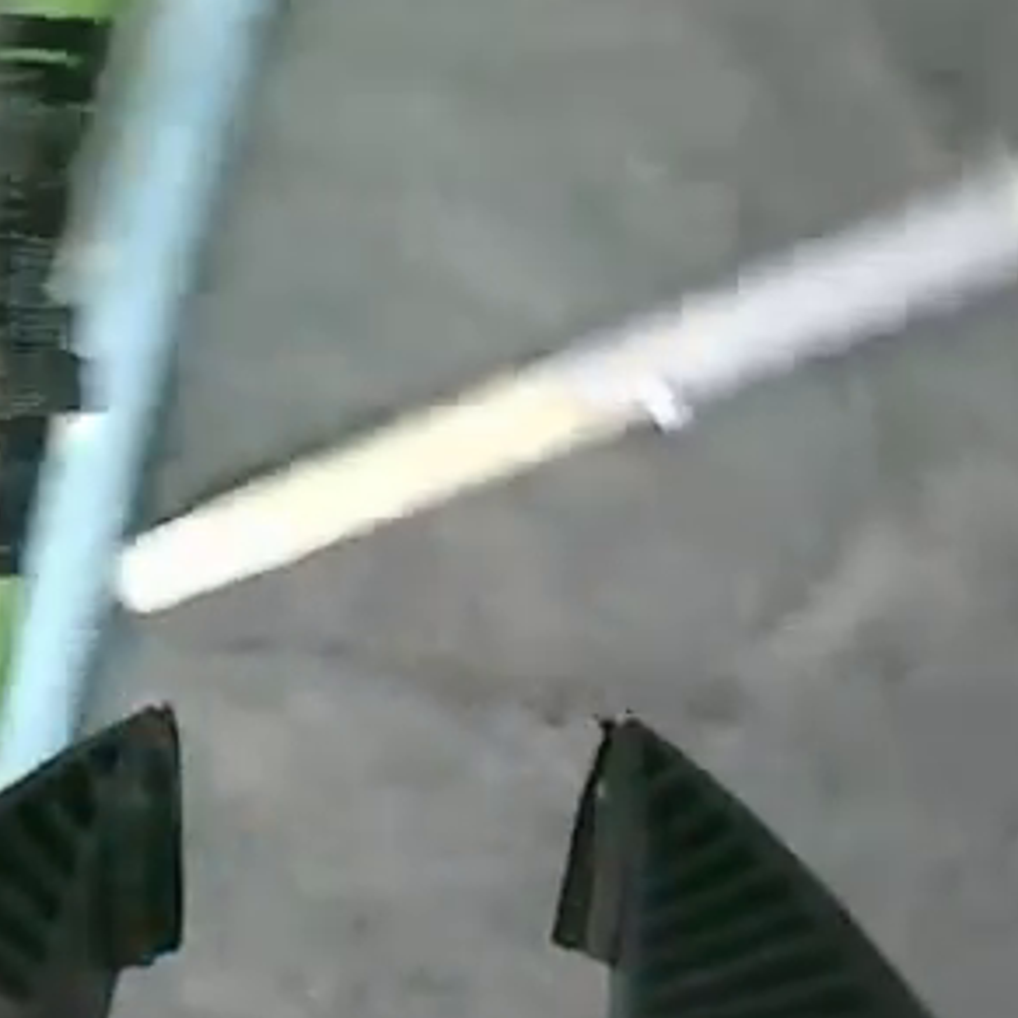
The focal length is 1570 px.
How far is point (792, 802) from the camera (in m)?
0.234
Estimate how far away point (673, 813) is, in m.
0.119
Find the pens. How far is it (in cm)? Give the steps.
Position in the image: (120, 341)
Edge pixels: (75, 314), (177, 342)
Span in pixels = sqrt((177 - 75)^2 + (342 - 314)^2) = 106 px
True span: about 1.4 cm
Distance from the camera = focal length * true span / span in pixels = 1570 * 1.4 / 106 = 20.7 cm
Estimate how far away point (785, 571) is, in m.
0.226
